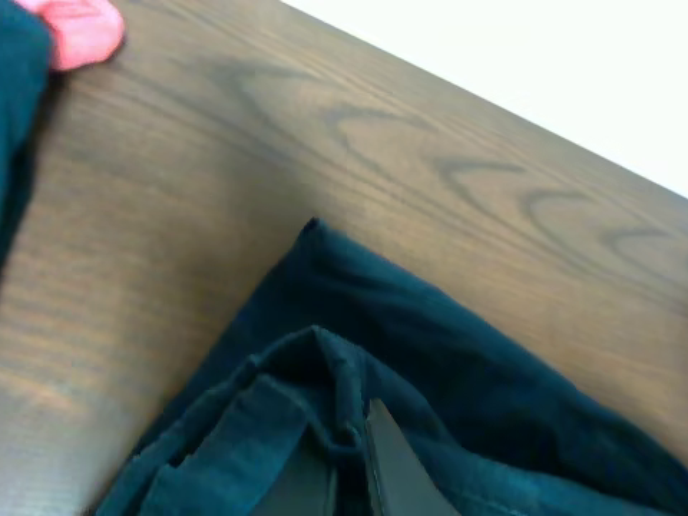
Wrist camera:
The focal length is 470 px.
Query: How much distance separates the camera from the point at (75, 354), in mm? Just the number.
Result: 258
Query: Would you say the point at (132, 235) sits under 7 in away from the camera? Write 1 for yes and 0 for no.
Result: 0
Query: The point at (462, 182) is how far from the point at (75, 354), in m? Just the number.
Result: 0.319
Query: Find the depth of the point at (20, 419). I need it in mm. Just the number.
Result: 240
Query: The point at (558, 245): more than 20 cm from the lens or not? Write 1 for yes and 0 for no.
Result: 1
